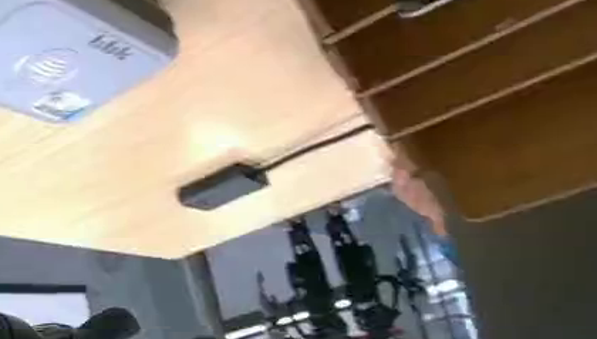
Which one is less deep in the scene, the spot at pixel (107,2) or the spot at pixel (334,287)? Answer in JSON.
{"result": "spot at pixel (107,2)"}

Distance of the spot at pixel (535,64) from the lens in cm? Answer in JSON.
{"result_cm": 21.3}

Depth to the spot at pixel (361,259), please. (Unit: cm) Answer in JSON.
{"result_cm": 247.9}

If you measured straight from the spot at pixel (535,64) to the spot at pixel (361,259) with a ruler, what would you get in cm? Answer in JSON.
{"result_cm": 230.6}

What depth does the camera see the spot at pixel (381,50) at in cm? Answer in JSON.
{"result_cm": 20.7}

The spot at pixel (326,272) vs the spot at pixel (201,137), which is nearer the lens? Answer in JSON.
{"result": "spot at pixel (201,137)"}

